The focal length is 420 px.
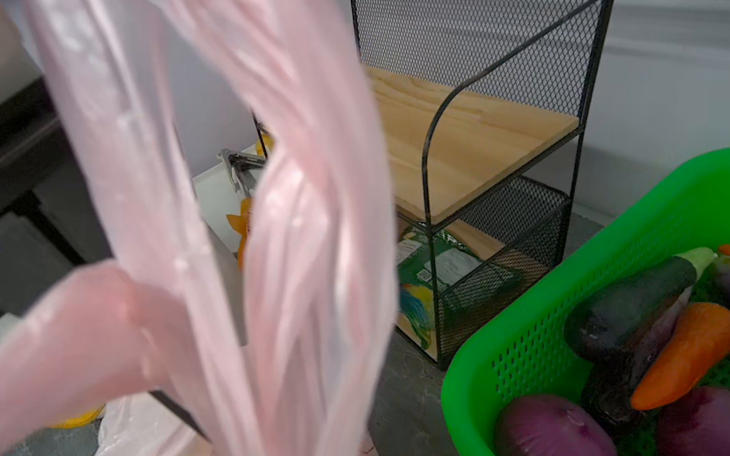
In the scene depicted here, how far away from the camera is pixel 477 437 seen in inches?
10.47

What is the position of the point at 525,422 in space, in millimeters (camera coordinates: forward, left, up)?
(302, -106, -125)

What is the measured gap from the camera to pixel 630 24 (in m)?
0.456

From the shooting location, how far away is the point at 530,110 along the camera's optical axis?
1.276 ft

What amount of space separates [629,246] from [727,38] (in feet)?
0.595

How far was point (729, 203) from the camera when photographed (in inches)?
16.77

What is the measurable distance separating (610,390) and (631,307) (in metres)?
0.057

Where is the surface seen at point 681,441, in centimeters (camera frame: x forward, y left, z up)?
(29.0, -19.2, -12.6)

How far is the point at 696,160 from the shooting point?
420 mm

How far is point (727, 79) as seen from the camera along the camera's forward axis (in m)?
0.423

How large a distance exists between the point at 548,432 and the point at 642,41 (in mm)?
355

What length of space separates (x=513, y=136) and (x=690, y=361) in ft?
0.623

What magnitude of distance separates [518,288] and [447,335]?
0.094m

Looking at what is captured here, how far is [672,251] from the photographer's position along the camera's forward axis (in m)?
0.415

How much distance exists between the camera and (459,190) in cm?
32.3

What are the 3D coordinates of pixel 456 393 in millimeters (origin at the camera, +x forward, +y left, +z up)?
(286, -58, -103)

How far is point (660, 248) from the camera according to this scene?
0.403 meters
